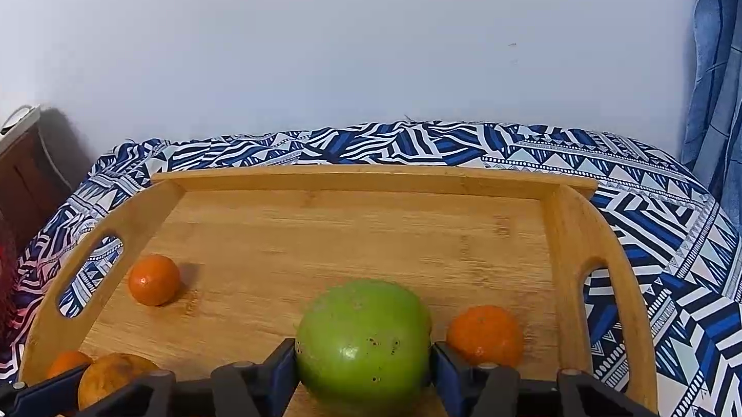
How wide is the large green fruit where the fingers would close on it? No need to be exact. Say it as you would aloud.
Four centimetres.
What's the distance from my viewpoint to the large green fruit? No need to be exact. Say it as you would aloud.
Twelve centimetres.
